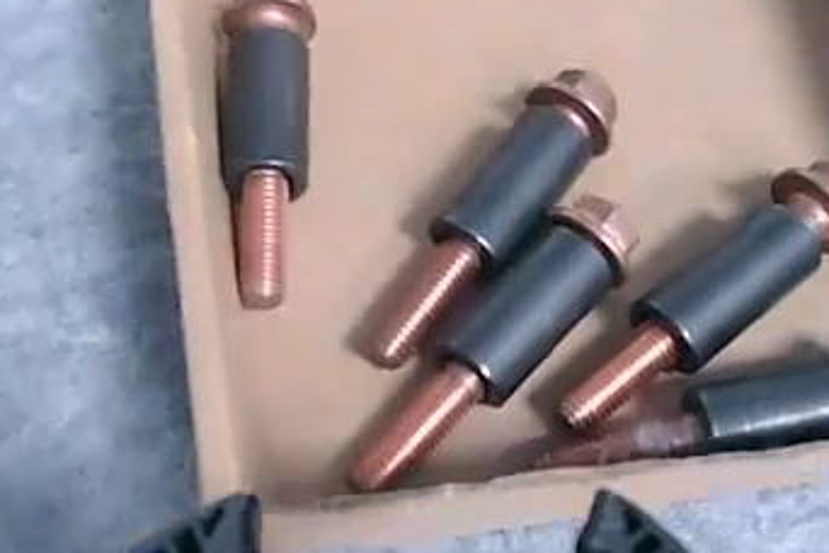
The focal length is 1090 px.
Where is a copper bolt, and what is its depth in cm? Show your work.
Pixel: (430, 411)
Opposite edges: (354, 488), (471, 371)
Apparent size = √((471 - 354)² + (488 - 371)²) = 165 px
True size ≈ 3.0 cm
Depth = focal length · true size / apparent size = 1090 · 3.0 / 165 = 19.8 cm
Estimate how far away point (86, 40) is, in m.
0.254
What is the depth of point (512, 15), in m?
0.249
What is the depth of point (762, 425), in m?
0.190
